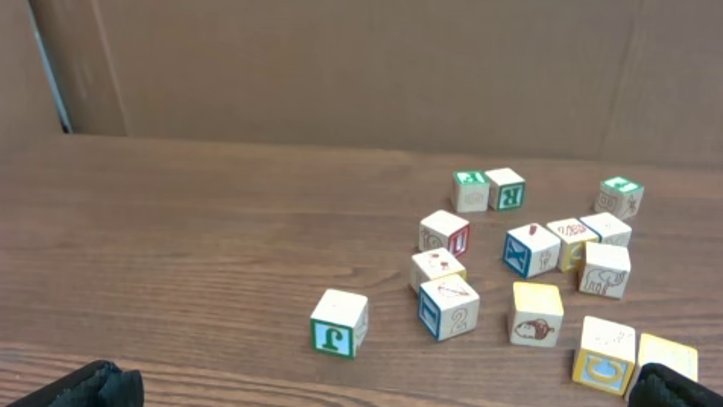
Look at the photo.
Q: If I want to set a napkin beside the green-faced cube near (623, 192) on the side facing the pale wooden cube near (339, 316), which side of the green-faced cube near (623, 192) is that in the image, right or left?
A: Left
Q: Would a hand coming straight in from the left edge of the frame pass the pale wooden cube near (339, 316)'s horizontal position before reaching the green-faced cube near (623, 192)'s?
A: Yes
